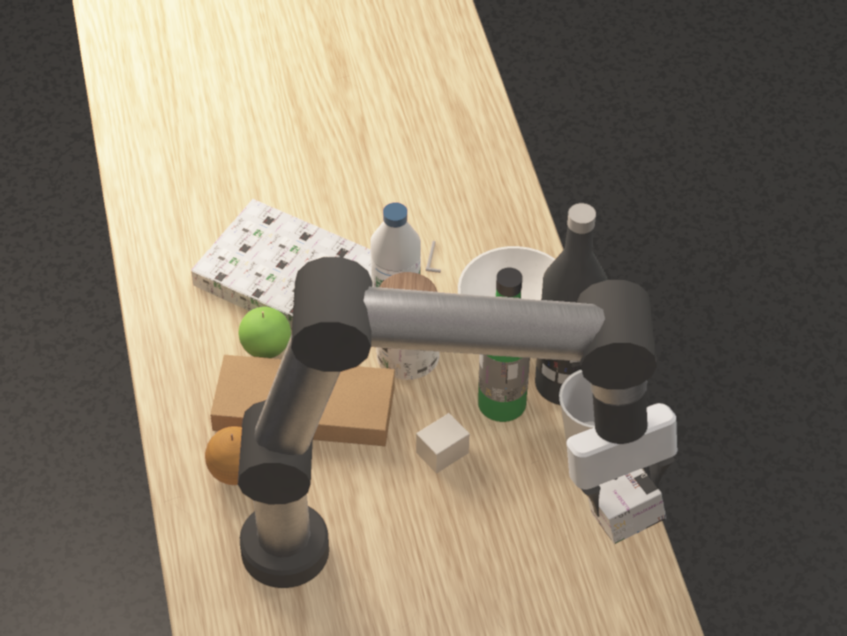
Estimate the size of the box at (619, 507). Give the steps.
True span: about 7.6 cm
Endpoints: (596, 520), (657, 489)
Apparent span = sqrt((657 - 596)^2 + (520 - 489)^2) = 68 px
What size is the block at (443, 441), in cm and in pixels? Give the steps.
True span: about 6.2 cm
Endpoints: (420, 457), (464, 429)
Apparent span = sqrt((464 - 420)^2 + (457 - 429)^2) = 52 px
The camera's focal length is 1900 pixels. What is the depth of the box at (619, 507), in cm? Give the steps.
Distance from the camera = focal length * true span / apparent span = 1900 * 7.6 / 68 = 212.4 cm
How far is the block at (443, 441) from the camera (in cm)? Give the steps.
Distance from the camera = focal length * true span / apparent span = 1900 * 6.2 / 52 = 226.5 cm
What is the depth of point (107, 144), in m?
2.601
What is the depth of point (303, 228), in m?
2.461
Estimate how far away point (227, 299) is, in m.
2.418
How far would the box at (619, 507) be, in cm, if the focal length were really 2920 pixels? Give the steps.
Distance from the camera = focal length * true span / apparent span = 2920 * 7.6 / 68 = 326.4 cm
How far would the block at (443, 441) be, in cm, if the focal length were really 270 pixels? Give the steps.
Distance from the camera = focal length * true span / apparent span = 270 * 6.2 / 52 = 32.2 cm
